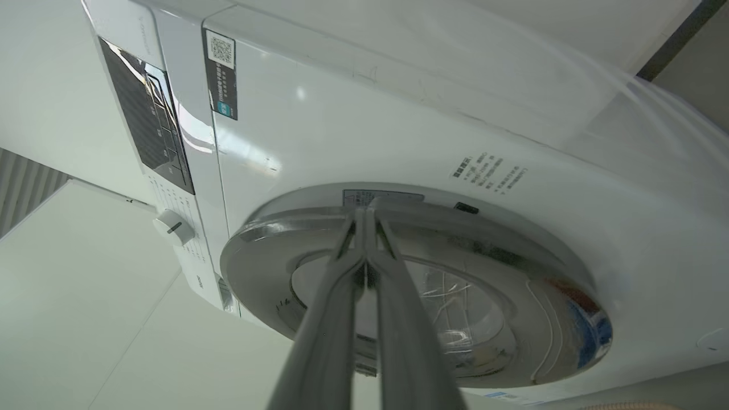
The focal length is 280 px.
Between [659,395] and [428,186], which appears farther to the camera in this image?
[659,395]

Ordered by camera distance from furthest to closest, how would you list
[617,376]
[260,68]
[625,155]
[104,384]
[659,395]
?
[104,384], [617,376], [659,395], [625,155], [260,68]

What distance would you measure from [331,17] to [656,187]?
30.0cm

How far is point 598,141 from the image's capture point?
0.232m

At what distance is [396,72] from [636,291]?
323 millimetres

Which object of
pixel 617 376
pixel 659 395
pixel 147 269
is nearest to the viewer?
pixel 659 395

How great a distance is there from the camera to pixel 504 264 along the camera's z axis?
21.1 cm

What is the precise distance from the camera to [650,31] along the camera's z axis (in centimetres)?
56.9

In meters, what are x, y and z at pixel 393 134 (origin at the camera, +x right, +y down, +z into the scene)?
(0.023, -0.050, 0.206)

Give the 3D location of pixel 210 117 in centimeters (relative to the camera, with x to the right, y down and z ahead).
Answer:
(-12.6, -7.2, 23.3)

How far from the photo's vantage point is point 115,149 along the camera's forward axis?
1171 millimetres

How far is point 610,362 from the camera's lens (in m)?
0.391

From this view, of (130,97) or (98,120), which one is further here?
(98,120)

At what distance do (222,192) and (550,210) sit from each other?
0.313 meters

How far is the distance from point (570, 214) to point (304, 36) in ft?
0.817

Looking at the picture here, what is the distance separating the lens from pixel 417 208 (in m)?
0.224

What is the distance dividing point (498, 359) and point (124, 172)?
5.272 feet

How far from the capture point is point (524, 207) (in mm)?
227

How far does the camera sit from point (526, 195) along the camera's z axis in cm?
21.8

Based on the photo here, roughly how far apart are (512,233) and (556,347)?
0.645 feet

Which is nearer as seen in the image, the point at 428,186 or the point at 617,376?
the point at 428,186

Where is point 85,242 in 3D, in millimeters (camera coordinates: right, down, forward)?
(-1260, 182, 1239)

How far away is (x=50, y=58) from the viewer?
0.905 m
